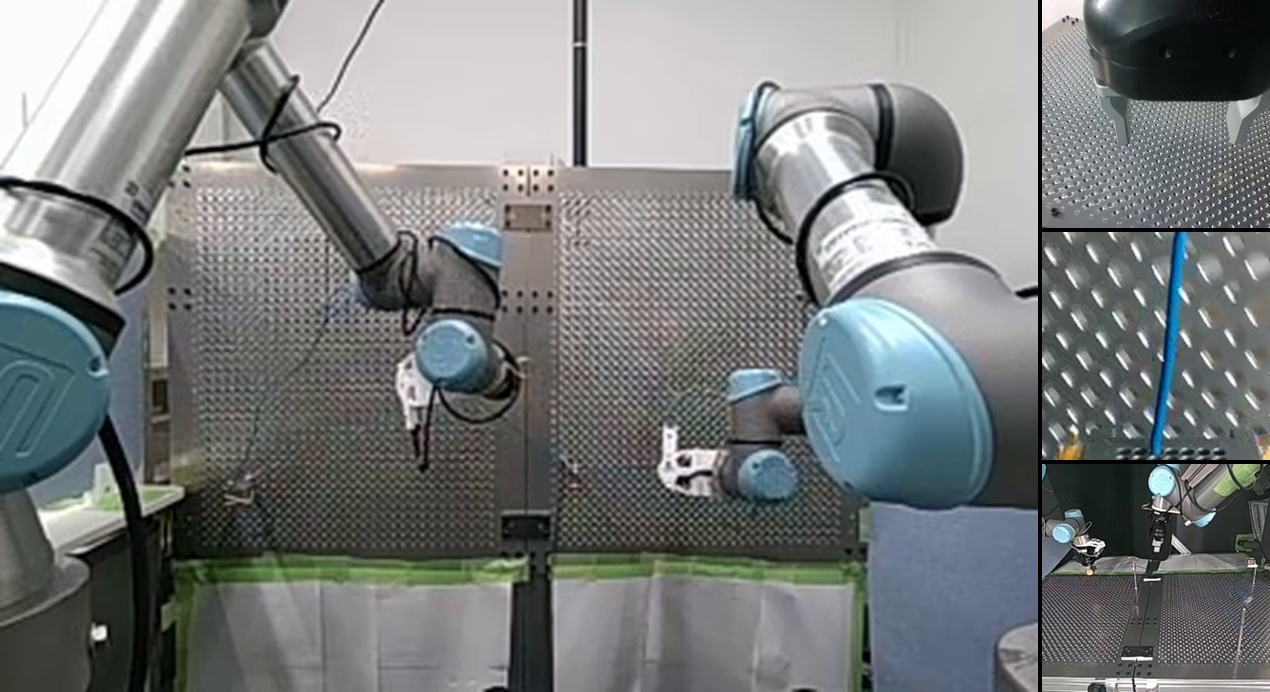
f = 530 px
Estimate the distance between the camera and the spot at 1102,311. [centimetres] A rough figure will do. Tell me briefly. 24 centimeters.
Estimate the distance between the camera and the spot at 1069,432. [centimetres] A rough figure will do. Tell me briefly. 27 centimeters.
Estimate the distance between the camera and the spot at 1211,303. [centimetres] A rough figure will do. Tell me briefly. 23 centimeters.
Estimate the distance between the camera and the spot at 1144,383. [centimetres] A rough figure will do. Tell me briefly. 25 centimeters.
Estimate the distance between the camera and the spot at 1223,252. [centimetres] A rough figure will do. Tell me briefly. 23 centimeters.
